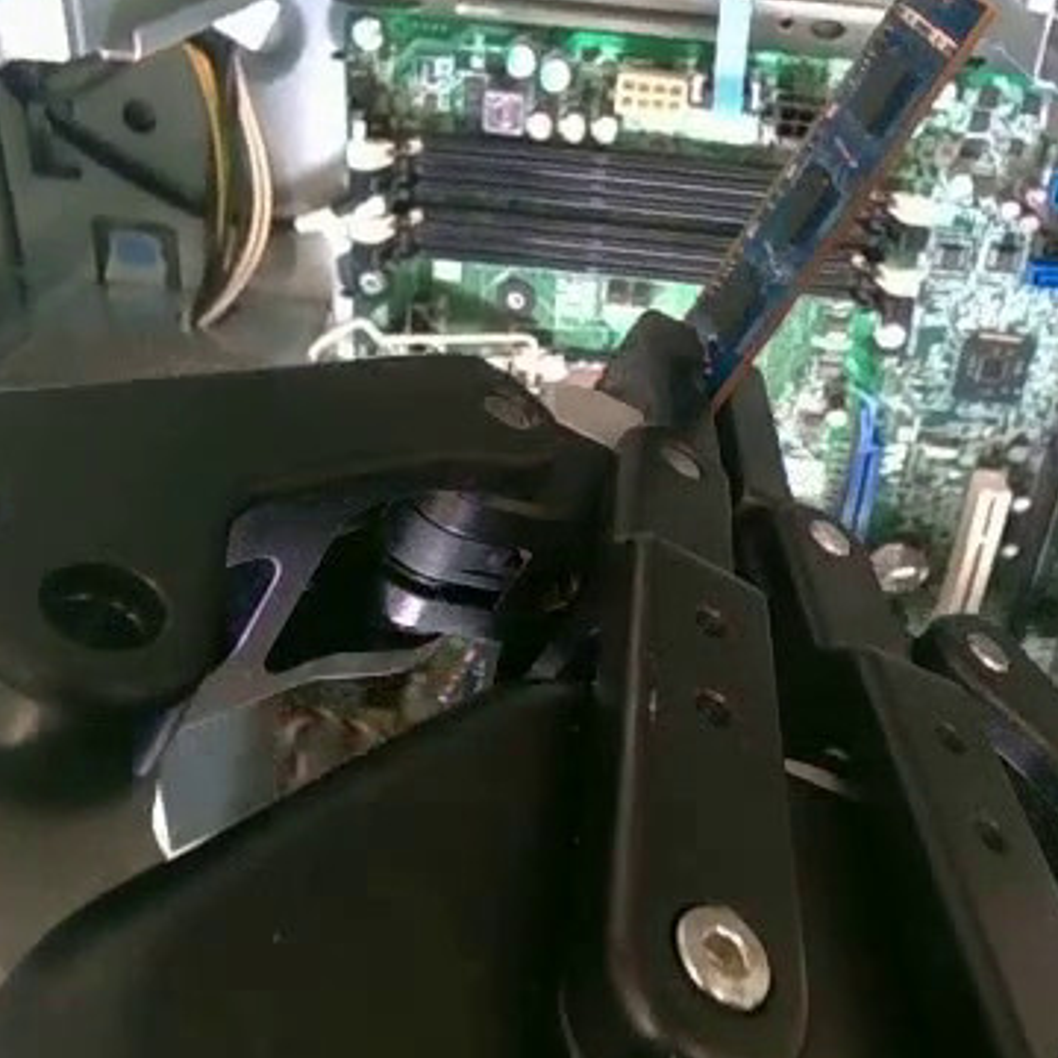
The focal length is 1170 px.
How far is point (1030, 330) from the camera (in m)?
0.349
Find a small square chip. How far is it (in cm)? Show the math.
Pixel: (991, 368)
Edge pixels: (990, 404), (998, 334)
Size in pixels = √((998 − 990)² + (404 − 334)²) = 70 px
Real size ≈ 2.2 cm
Depth = focal length × real size / size in pixels = 1170 × 2.2 / 70 = 36.8 cm
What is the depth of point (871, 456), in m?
0.364
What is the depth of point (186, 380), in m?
0.091
